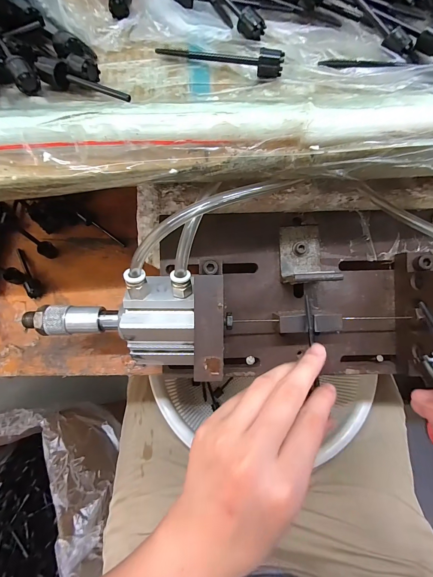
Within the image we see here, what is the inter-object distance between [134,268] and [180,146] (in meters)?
0.081

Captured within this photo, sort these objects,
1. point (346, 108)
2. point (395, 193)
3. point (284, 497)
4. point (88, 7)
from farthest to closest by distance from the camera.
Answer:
point (395, 193), point (88, 7), point (346, 108), point (284, 497)

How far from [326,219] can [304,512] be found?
365 millimetres

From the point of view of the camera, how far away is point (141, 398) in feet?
1.553

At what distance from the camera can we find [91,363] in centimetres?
28.0

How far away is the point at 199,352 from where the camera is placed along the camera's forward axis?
0.616ft

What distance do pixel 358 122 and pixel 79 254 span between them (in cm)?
28.5

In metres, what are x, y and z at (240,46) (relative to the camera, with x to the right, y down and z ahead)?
(0.017, -0.170, 0.200)

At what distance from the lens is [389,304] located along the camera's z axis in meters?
0.256

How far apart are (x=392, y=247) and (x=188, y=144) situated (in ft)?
0.657

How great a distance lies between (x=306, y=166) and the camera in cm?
17.7

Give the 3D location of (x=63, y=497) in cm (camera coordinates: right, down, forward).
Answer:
(-25.1, 34.4, 46.9)

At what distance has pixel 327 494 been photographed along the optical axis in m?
0.377

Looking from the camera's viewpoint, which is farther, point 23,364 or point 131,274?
point 23,364

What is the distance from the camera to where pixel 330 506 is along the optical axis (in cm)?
36.7

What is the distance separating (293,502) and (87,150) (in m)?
0.222

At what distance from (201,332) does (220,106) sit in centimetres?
13.5

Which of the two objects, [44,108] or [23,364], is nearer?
[44,108]

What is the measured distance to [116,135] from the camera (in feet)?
0.541

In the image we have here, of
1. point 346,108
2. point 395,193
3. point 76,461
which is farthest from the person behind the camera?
point 76,461

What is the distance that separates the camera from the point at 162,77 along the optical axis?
0.644ft

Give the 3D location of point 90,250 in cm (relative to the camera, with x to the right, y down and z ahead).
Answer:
(-14.0, -4.2, 31.7)

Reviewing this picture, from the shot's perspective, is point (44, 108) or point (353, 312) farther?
point (353, 312)
